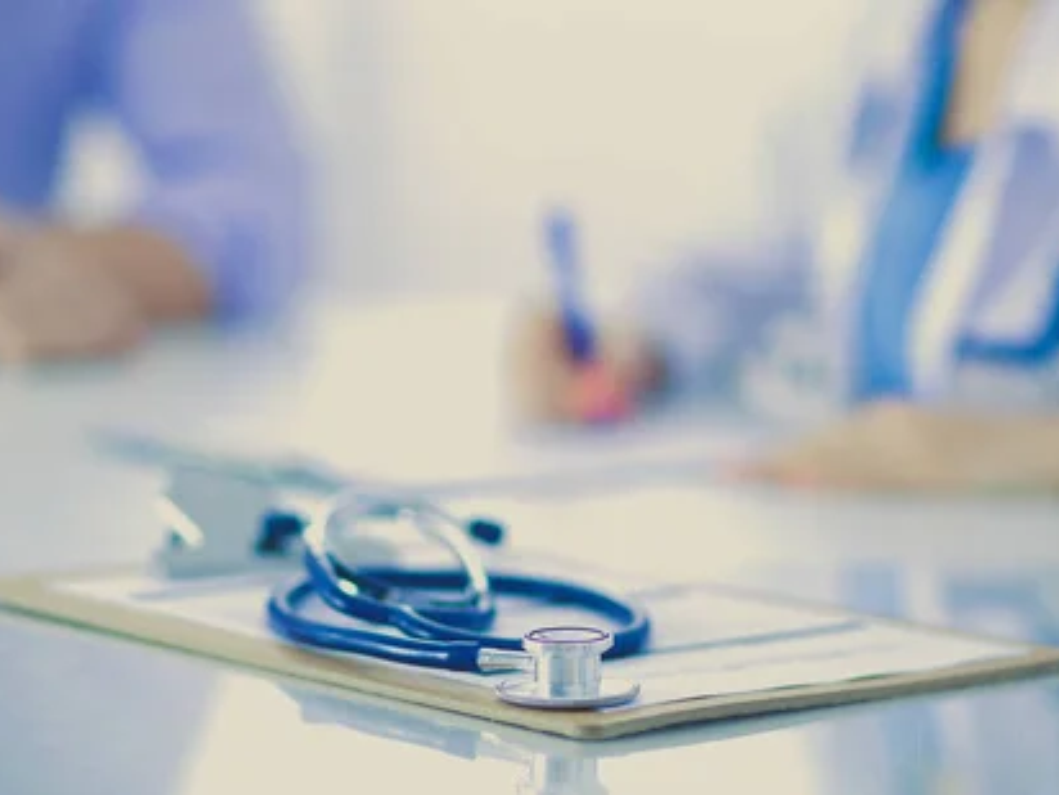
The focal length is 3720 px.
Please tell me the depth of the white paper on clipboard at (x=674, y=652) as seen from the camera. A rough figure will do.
Maybe 1.2 m.
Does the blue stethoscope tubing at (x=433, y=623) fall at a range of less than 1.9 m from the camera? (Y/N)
Y
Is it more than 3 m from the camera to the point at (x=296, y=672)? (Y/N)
N
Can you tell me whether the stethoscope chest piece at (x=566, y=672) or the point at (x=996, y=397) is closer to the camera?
The stethoscope chest piece at (x=566, y=672), it seems.
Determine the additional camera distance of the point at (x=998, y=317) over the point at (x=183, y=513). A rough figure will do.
Depth difference is 0.4 m.
